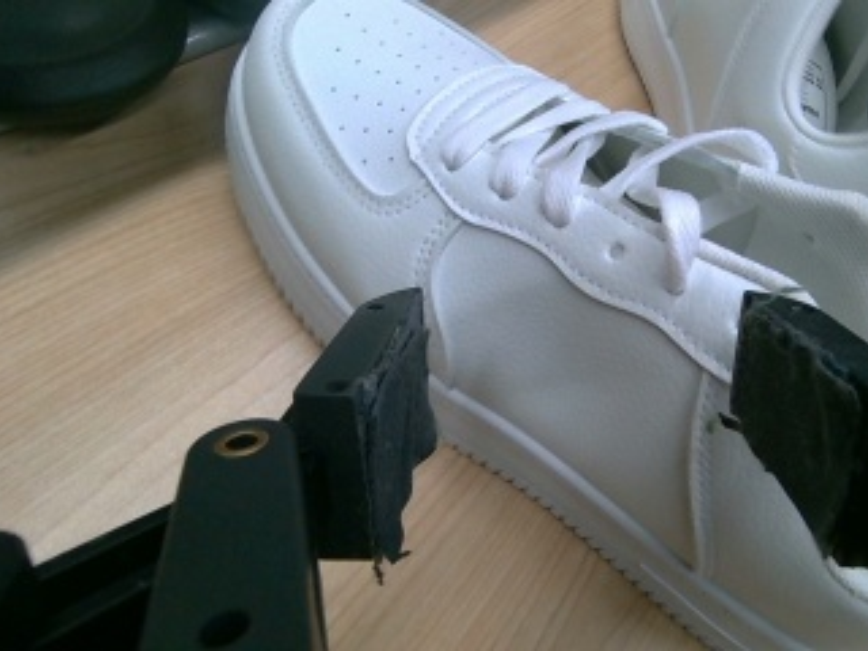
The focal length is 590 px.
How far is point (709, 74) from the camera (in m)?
0.255
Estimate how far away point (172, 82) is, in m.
0.211
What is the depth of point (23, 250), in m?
0.170
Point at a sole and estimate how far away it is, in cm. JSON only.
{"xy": [478, 432], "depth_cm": 17.0}
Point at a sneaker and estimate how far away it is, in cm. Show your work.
Pixel: (438, 174)
Edges: (486, 459), (745, 131)
Size in the image = sqrt((745 - 486)^2 + (459 - 131)^2) = 418 px
Actual size ≈ 11.5 cm
Distance = focal length * actual size / size in the image = 590 * 11.5 / 418 = 16.2 cm
